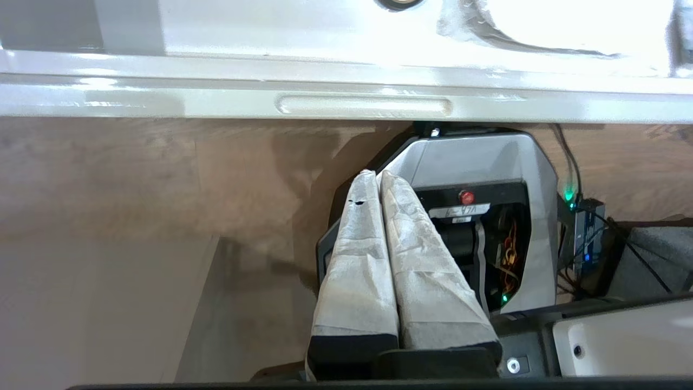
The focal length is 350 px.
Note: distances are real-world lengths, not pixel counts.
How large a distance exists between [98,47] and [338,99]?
0.31 metres

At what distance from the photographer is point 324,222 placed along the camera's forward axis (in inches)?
36.77

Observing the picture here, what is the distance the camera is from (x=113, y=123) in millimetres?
778

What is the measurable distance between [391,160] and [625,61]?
372 millimetres

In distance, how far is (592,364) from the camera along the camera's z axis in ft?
1.07

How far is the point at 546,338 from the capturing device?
13.28 inches

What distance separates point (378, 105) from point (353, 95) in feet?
0.07

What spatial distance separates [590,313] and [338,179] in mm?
636

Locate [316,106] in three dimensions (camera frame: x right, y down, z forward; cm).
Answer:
(-2.1, -6.5, 24.4)

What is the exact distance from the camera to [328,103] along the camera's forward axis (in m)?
0.24

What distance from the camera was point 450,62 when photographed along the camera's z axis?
45.0 cm

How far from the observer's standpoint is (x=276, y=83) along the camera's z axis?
240mm

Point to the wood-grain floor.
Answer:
(135, 190)

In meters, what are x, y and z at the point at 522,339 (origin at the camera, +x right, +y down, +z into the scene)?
(0.167, 0.133, 0.333)

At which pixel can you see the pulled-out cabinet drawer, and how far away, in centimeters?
(347, 82), 24.9 centimeters

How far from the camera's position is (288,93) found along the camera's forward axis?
0.776 ft
